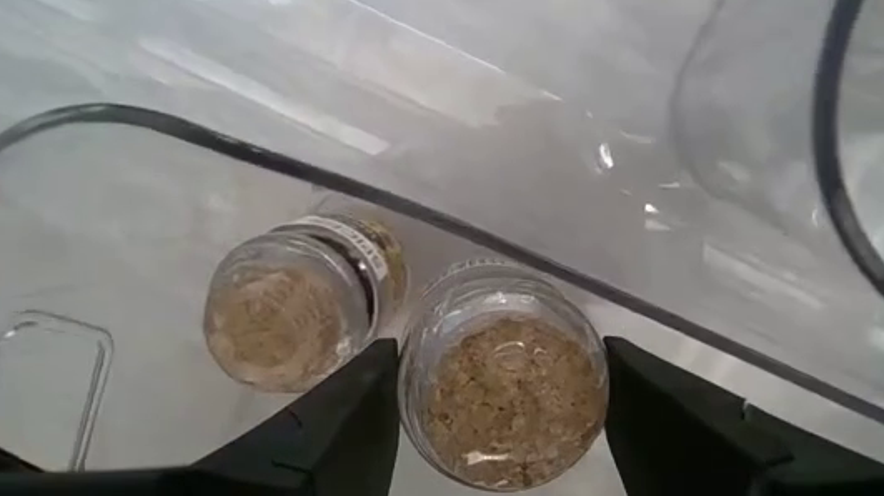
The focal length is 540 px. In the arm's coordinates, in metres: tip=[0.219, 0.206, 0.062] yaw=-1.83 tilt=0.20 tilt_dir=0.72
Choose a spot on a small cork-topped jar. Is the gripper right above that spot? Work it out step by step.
Small cork-topped jar: at (308, 283)
Going straight down, the gripper lands at: (502, 359)
Gap right in the picture ≈ -0.047 m
Gap up in the picture ≈ 0.009 m
Picture right, in the arm's axes = (cos(yaw), sin(yaw)) = (cos(-1.83), sin(-1.83)) = (-0.256, -0.967)
Picture up, in the arm's axes = (-sin(yaw), cos(yaw)) = (0.967, -0.256)
Move = gap right × picture right + gap up × picture up = -0.047 × (-0.256, -0.967) + 0.009 × (0.967, -0.256) = (0.021, 0.043) m
New position = tip + move = (0.219, 0.206) + (0.021, 0.043) = (0.240, 0.249) m
Distance to move = √(0.021² + 0.043²) = 0.048 m
Lined up (within 0.02 m)? 0.048 ≥ 0.02, so no
